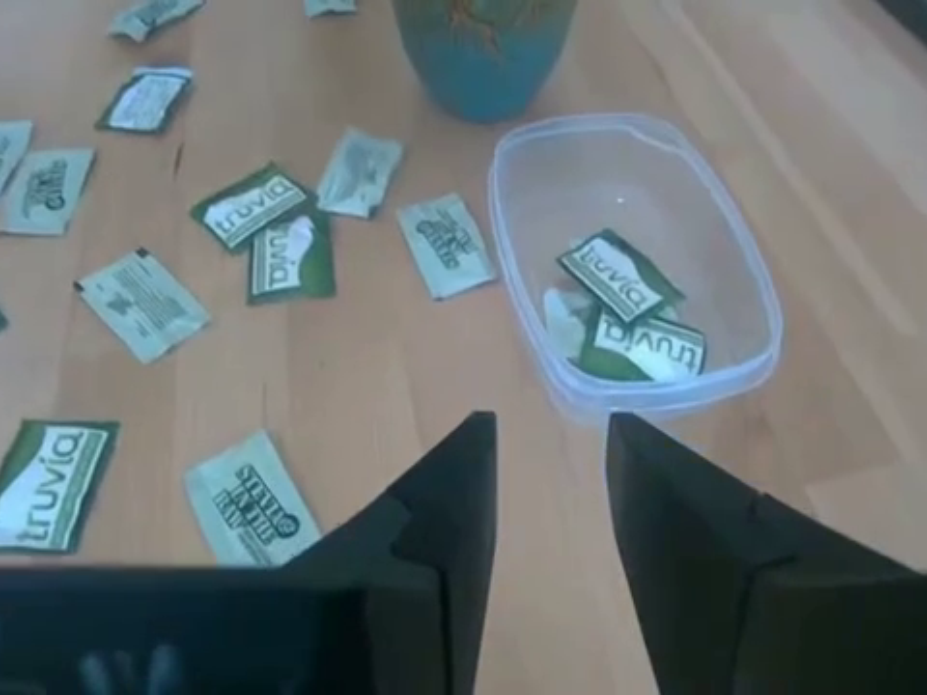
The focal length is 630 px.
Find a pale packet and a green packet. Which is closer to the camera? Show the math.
Pale packet: at (441, 230), depth ≈ 30.7 cm
Green packet: at (28, 518), depth ≈ 22.3 cm
Comparison: 22.3 < 30.7
Answer: green packet
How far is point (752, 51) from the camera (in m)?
0.410
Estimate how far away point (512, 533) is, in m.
0.227
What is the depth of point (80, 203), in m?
0.314
